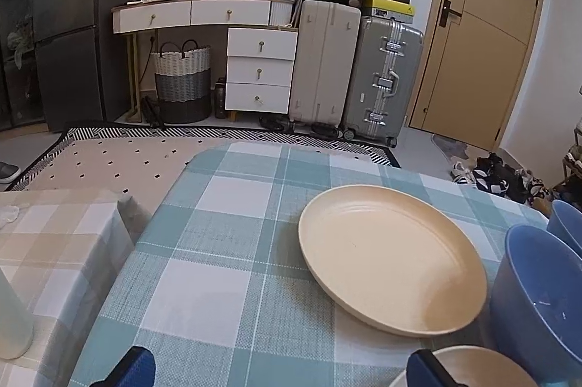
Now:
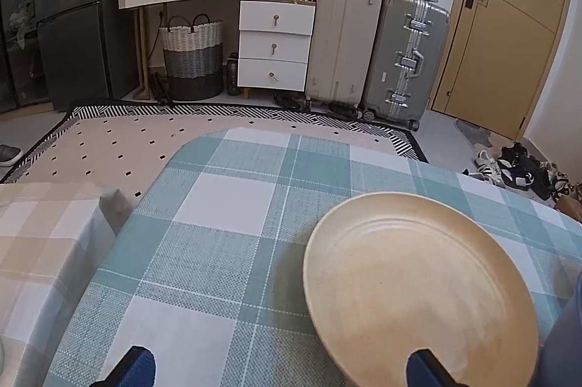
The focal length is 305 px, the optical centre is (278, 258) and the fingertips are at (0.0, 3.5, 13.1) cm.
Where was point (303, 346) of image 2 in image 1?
[301, 288]
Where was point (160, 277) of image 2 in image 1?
[190, 245]
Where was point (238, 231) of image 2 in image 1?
[247, 215]
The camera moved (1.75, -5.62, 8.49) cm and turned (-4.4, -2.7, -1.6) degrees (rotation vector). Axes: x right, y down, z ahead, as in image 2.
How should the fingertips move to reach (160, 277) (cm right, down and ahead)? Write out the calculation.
Match in image 1: (190, 245)
Lens distortion: small
Without the rotation = (190, 245) rotated by (4.4, 2.7, 1.6) degrees = (206, 219)
Disparity in y = 219 − 277 = -58 px
Pixels from centre = 219 − 258 = -39 px
Depth = (focal length × move down − pixels from centre × move ahead) ÷ disparity = (305 × (-5.62) − (-39) × 8.49) ÷ (-58) = (-1714.1 − (-331.11)) ÷ (-58) = -1382.99 ÷ (-58) = 23.8 cm
Right of the camera ≈ -9.8 cm
Down from the camera ≈ 1.5 cm
From the fingertips = (right, down, depth) − fingertips = (-9.8, 1.5, 23.8) − (0.0, 3.5, 13.1) = (-9.8, -2.0, 10.7) cm
Between the fingers? no
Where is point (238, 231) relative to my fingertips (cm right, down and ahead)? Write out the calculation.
Match in image 1: (247, 215)
Lens distortion: small
Without the rotation = (247, 215) rotated by (4.4, 2.7, 1.6) degrees = (263, 190)
Disparity in y = 190 − 231 = -41 px
Pixels from centre = 190 − 258 = -68 px
Depth = (focal length × move down − pixels from centre × move ahead) ÷ disparity = (305 × (-5.62) − (-68) × 8.49) ÷ (-41) = (-1714.1 − (-577.32)) ÷ (-41) = -1136.78 ÷ (-41) = 27.7 cm
Right of the camera = (x − centre x) × depth ÷ focal length = (238 − 278) × 27.7 ÷ 305 = -3.6 cm
Down from the camera = (y − centre y) × depth ÷ focal length = (231 − 258) × 27.7 ÷ 305 = -2.5 cm
From the fingertips = (right, down, depth) − fingertips = (-3.6, -2.5, 27.7) − (0.0, 3.5, 13.1) = (-3.6, -6.0, 14.6) cm
Between the fingers? no
